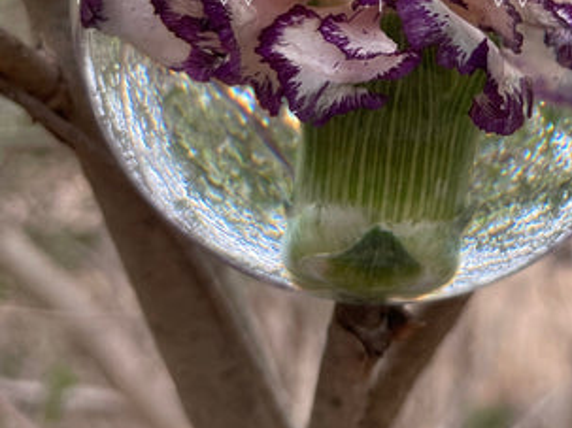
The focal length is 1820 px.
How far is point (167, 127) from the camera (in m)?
0.24
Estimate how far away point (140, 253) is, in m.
0.29
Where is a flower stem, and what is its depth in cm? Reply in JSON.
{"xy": [386, 191], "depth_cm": 23.0}
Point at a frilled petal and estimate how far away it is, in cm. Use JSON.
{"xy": [331, 61], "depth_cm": 21.6}
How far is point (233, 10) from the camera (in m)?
0.22
